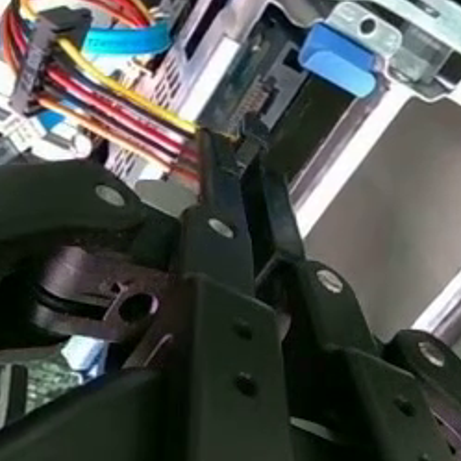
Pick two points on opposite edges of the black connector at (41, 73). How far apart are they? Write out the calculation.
Physical span: about 2.6 cm
Opposite edges: (23, 116), (69, 8)
Apparent span = sqrt((69 - 23)^2 + (116 - 8)^2) = 117 px
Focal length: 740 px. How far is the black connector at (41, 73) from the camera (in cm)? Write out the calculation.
Distance from the camera = focal length * physical span / apparent span = 740 * 2.6 / 117 = 16.4 cm
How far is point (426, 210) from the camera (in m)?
0.239
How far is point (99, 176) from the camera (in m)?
0.115
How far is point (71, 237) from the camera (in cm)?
10.3
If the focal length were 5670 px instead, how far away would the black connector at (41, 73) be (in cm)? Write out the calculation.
Distance from the camera = focal length * physical span / apparent span = 5670 * 2.6 / 117 = 126.0 cm
